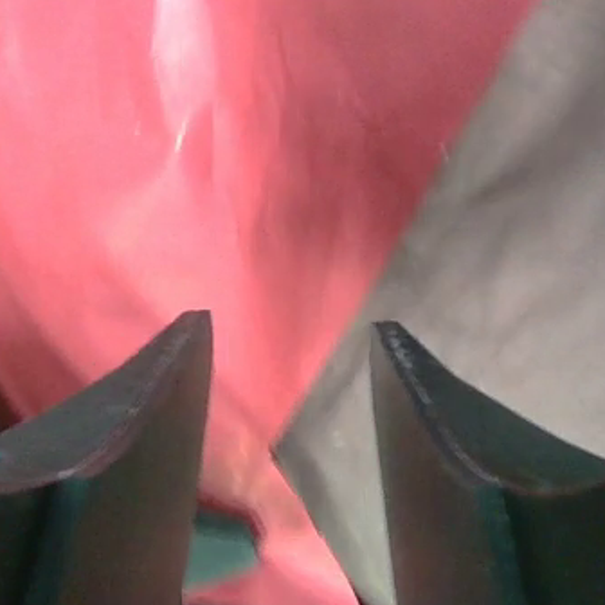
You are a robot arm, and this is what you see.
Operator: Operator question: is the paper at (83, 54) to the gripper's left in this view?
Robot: Yes.
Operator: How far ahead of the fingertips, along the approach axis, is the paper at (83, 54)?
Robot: 8.4 centimeters.
